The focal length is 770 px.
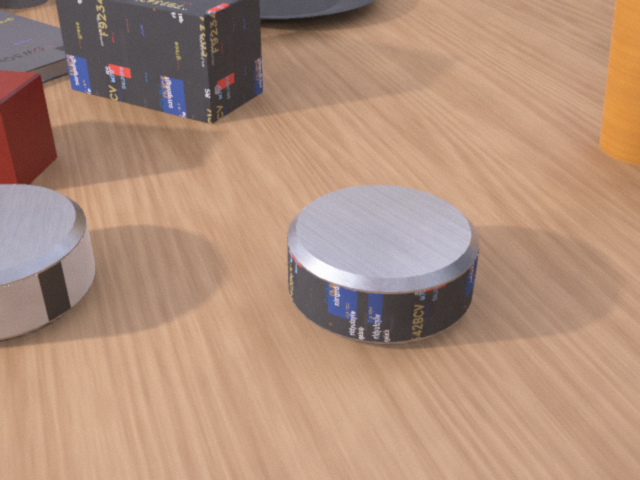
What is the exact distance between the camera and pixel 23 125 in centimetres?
43.0

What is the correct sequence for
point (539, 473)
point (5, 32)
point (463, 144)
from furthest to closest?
point (5, 32) → point (463, 144) → point (539, 473)

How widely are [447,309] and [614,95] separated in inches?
8.43

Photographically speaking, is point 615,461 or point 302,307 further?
point 302,307

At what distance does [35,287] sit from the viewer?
32.1cm

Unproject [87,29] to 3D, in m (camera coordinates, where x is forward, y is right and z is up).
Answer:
(0.527, -0.159, 0.144)

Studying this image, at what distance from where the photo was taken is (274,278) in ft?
1.208

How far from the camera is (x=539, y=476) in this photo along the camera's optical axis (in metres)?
0.270

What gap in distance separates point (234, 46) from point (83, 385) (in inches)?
11.00

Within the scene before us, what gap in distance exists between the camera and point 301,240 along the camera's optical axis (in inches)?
13.07

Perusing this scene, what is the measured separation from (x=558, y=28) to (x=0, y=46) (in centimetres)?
47.0

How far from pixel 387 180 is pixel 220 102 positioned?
137 millimetres

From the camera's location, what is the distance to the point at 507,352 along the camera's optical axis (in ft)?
1.064

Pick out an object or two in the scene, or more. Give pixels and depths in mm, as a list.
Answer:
- can (382, 264): 317 mm

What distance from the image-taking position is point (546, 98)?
553mm

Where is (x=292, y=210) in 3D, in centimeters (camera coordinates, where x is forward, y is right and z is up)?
(42.1, -1.5, 1.6)

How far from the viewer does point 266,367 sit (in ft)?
1.038

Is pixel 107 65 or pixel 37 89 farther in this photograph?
pixel 107 65
